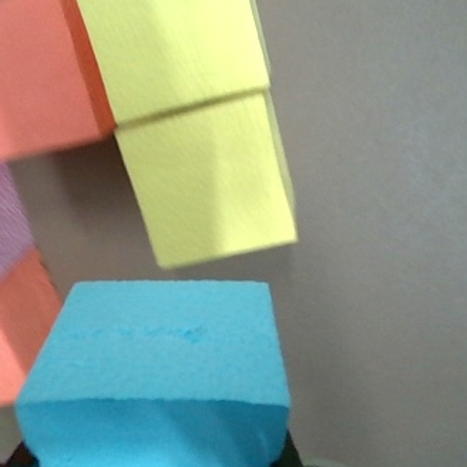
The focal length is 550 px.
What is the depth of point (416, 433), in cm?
31.7
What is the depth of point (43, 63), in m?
0.210
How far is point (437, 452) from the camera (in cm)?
32.0
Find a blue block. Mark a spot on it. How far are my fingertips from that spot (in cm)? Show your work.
Where the fingertips would meet: pixel (164, 446), depth ≈ 16.4 cm
Blue block: pixel (153, 403), depth ≈ 11.7 cm
Forward = object depth - fingertip depth = 11.7 - 16.4 = -4.7 cm
Right of the fingertips ≈ 0.0 cm
Down from the fingertips ≈ -2.7 cm
Distance = √(forward² + right² + down²) = √((-4.7)² + 0.0² + (-2.7)²) = 5.4 cm
